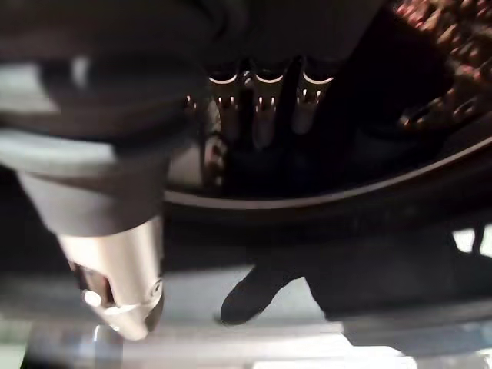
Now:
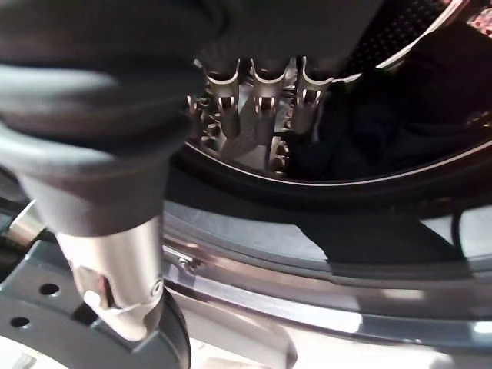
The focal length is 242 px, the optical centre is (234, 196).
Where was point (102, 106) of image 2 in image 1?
on the gripper
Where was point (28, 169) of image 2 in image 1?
on the gripper
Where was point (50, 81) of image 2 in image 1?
moved
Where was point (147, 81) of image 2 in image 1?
on the gripper
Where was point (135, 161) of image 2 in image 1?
on the gripper
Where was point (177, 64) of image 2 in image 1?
on the gripper
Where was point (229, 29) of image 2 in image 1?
on the gripper
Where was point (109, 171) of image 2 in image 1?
on the gripper
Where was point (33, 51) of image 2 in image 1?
on the gripper
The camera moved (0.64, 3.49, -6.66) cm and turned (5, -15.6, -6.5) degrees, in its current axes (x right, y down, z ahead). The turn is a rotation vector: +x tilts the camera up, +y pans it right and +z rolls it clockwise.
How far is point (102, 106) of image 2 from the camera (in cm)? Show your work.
In image 1: it moves with the camera, so can't triangulate
Depth ~ 4.8 cm
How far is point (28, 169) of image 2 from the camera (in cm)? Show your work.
In image 1: it moves with the camera, so can't triangulate
Depth ~ 5.2 cm
